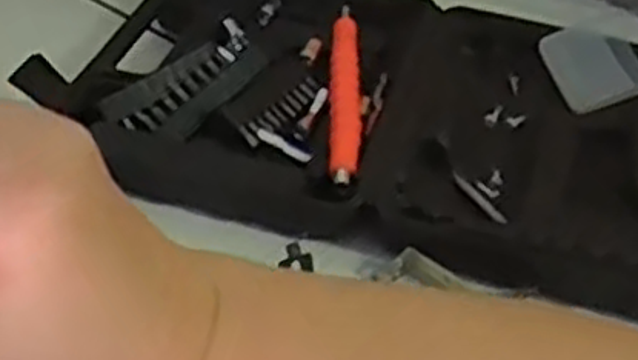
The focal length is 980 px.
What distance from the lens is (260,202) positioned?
0.482 meters

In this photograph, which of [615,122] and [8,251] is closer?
[8,251]

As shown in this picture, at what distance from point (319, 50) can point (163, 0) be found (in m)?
0.101

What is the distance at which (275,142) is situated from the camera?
509 mm

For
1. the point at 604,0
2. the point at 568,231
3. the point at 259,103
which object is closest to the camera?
the point at 568,231

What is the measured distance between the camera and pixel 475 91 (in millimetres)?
569

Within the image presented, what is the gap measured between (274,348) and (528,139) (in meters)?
0.314

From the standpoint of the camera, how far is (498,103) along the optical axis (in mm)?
564

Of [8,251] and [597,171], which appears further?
[597,171]

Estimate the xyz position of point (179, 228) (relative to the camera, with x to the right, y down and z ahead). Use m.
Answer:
(-0.068, 0.023, 0.482)

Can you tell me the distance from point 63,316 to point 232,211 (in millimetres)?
257

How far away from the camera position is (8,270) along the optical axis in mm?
218

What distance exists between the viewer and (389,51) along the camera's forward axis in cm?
57.9

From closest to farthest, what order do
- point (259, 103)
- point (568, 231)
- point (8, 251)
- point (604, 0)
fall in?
point (8, 251) → point (568, 231) → point (259, 103) → point (604, 0)

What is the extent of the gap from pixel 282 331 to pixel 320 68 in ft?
1.060

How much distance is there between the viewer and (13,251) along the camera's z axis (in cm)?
21.6

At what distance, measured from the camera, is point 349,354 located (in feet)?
0.883

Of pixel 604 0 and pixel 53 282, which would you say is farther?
pixel 604 0

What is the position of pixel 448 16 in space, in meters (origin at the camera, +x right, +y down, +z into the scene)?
(0.081, -0.102, 0.611)

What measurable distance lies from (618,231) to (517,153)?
80 mm

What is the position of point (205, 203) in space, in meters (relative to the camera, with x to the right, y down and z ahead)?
(-0.056, 0.012, 0.487)

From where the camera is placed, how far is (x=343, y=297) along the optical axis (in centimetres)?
28.7

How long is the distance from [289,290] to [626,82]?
346mm
